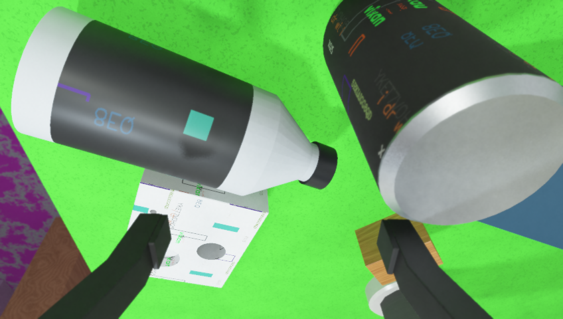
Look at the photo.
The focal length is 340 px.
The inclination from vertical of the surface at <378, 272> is 90 degrees.
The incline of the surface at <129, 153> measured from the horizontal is 14 degrees.
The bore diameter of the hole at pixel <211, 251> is 2.2 centimeters.
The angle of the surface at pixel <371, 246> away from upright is 0 degrees.
